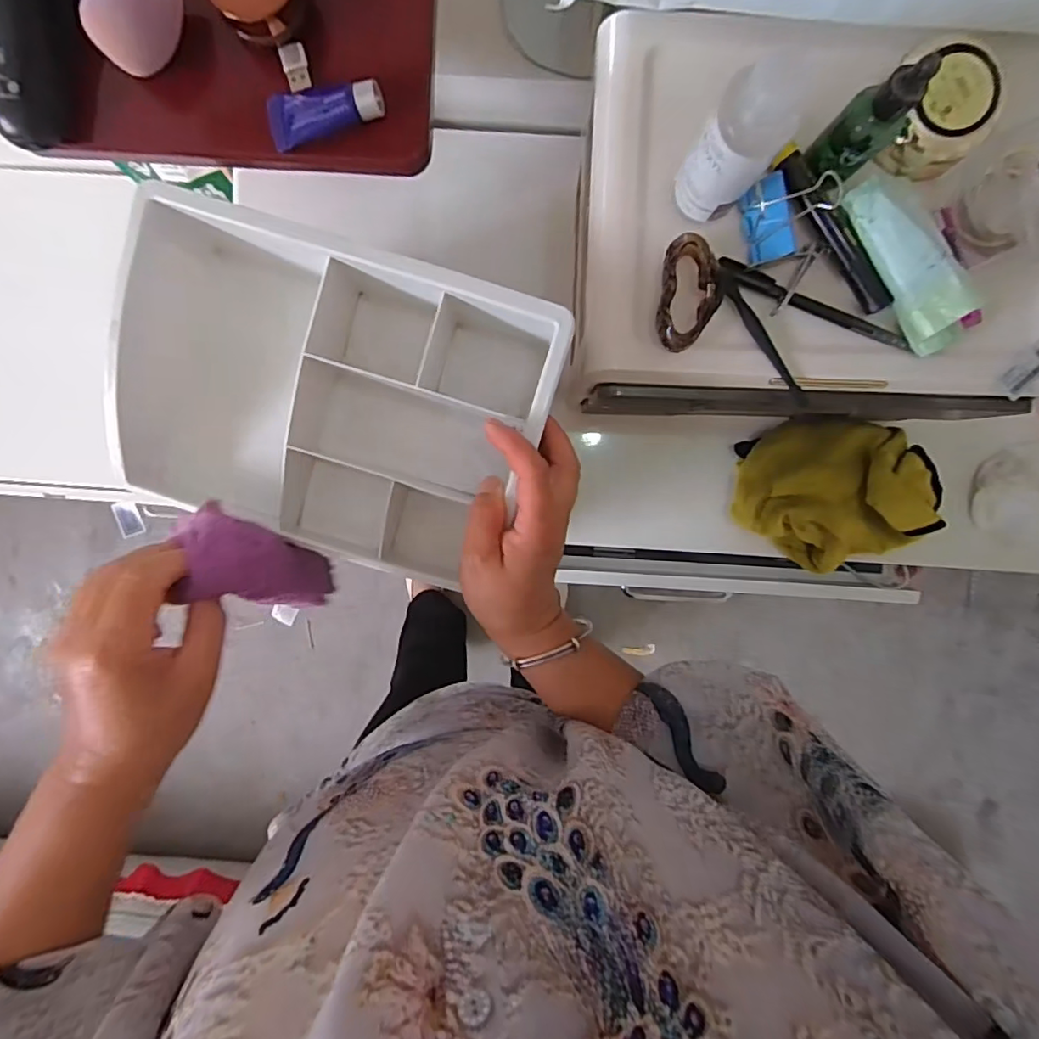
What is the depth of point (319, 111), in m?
0.319
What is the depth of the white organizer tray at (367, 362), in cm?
38.9
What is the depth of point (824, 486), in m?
0.529
